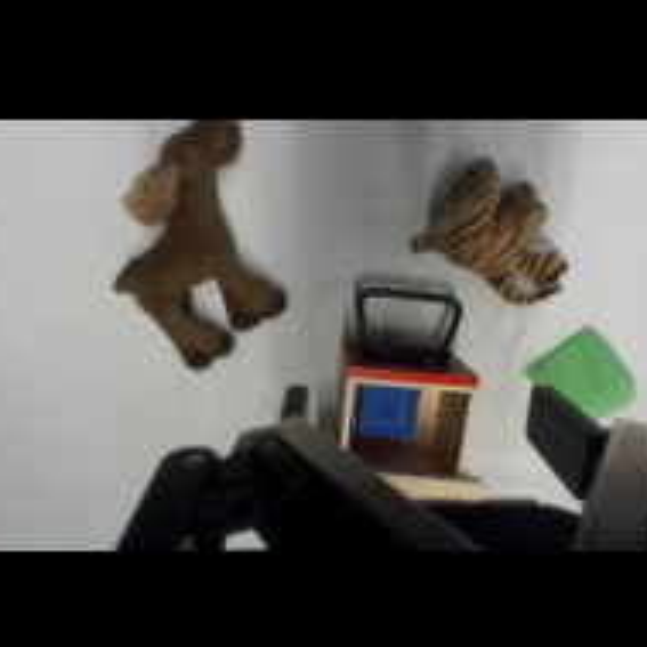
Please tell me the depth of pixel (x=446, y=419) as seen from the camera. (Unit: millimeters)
roughly 424 mm

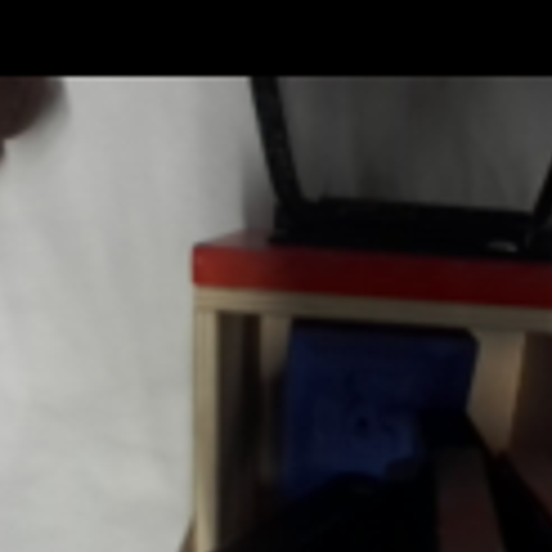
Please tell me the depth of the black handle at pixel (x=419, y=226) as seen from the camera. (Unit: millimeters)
roughly 156 mm

